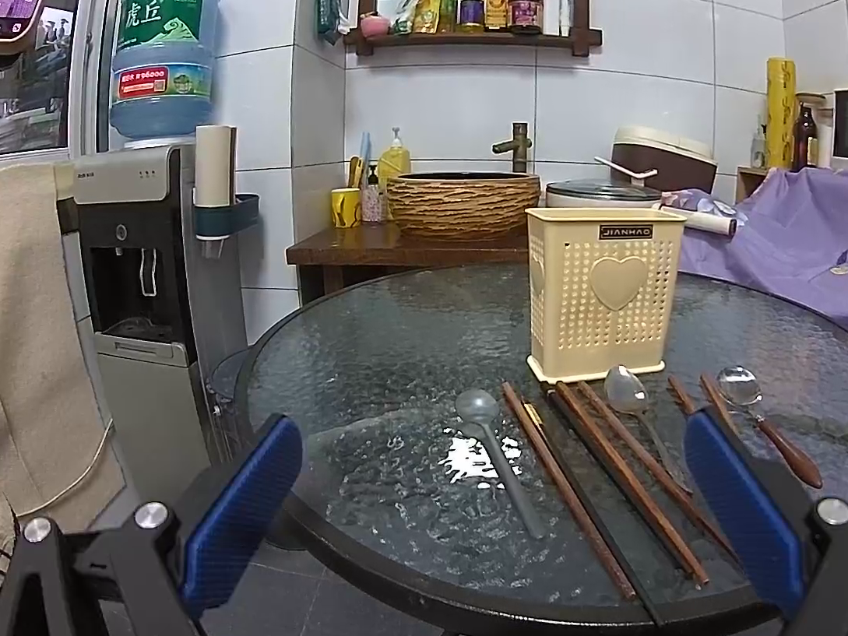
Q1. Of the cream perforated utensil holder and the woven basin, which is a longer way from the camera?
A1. woven basin

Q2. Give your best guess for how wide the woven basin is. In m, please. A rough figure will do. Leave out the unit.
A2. 0.15

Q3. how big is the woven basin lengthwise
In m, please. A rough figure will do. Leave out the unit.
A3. 0.35

